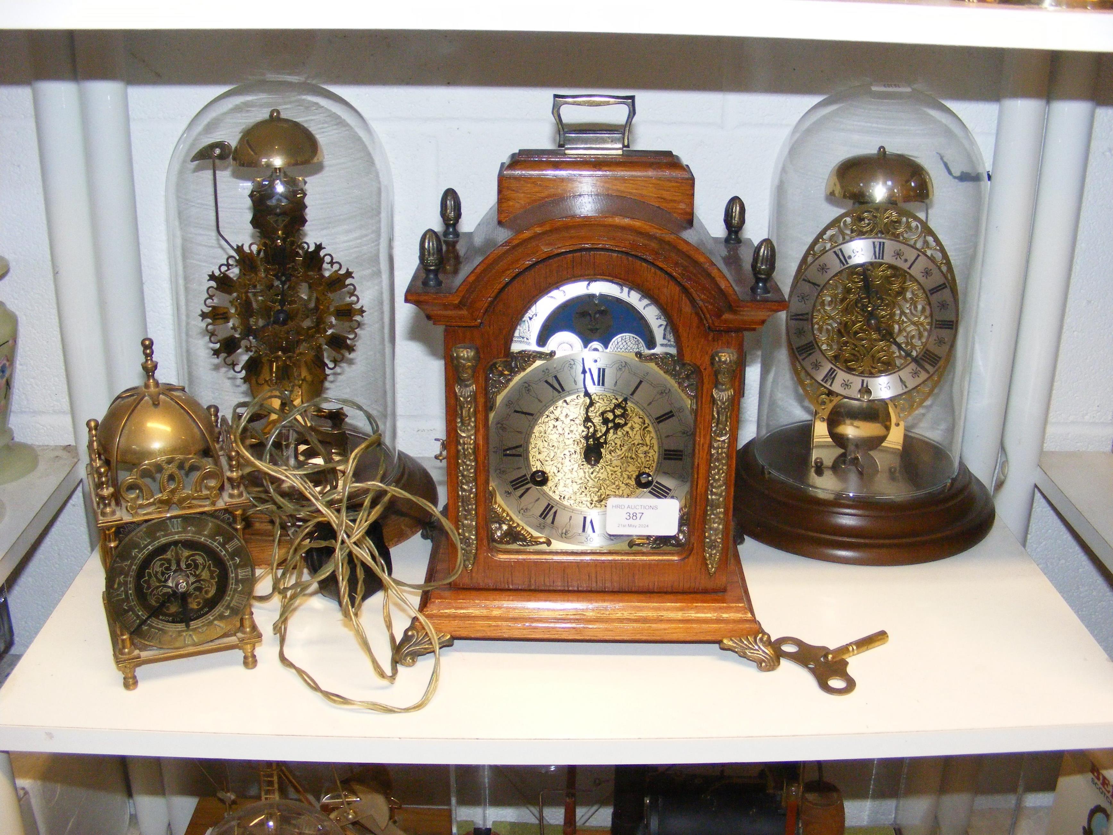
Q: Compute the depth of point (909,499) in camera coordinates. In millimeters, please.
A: Around 1026 mm
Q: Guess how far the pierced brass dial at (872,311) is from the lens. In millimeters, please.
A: Around 1018 mm
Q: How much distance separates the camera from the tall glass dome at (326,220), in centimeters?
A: Around 104.8 cm
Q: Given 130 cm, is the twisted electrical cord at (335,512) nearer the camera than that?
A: Yes
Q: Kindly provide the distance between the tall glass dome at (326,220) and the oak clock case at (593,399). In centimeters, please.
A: Around 24.9 cm
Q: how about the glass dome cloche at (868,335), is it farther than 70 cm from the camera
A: Yes
